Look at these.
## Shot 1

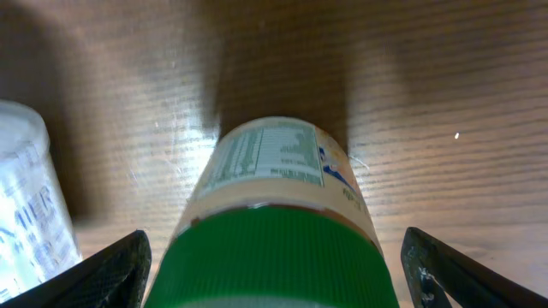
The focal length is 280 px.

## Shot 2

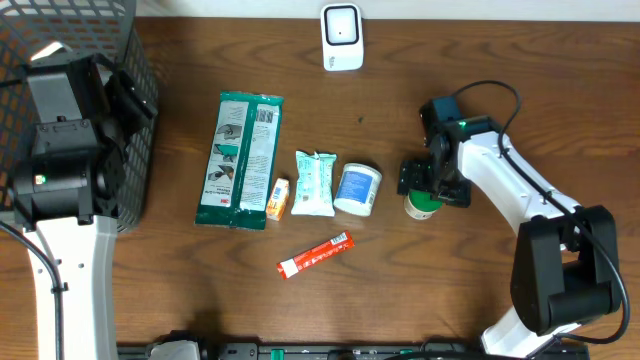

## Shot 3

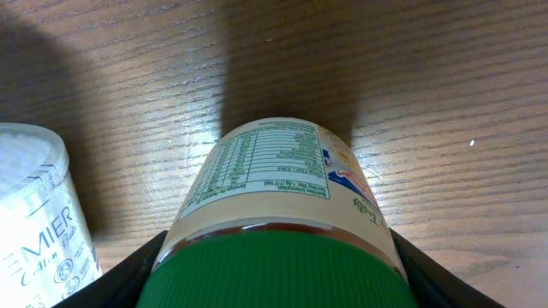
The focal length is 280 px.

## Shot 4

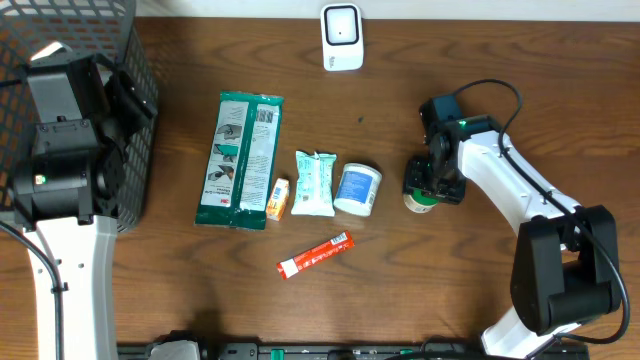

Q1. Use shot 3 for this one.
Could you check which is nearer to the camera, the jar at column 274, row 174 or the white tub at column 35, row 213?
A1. Looking at the jar at column 274, row 174 and the white tub at column 35, row 213, what sits nearer the lens is the jar.

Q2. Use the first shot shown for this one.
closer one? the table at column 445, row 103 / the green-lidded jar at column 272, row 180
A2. The nearer to the camera, of the table at column 445, row 103 and the green-lidded jar at column 272, row 180, is the green-lidded jar.

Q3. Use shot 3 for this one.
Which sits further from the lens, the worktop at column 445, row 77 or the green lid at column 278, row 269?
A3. Of the pair the green lid at column 278, row 269 and the worktop at column 445, row 77, the one farther out is the worktop.

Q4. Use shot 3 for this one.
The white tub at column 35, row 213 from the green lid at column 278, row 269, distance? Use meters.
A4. The 3D distance between the white tub at column 35, row 213 and the green lid at column 278, row 269 comes to 0.098 metres.

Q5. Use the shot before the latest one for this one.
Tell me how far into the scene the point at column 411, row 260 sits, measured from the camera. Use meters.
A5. The estimated depth of the point at column 411, row 260 from the camera is 0.072 metres.

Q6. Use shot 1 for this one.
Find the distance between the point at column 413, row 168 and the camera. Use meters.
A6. The point at column 413, row 168 sits 0.131 metres from the camera.

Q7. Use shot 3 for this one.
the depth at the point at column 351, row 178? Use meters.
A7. Looking through the camera, the point at column 351, row 178 is about 0.087 metres away.

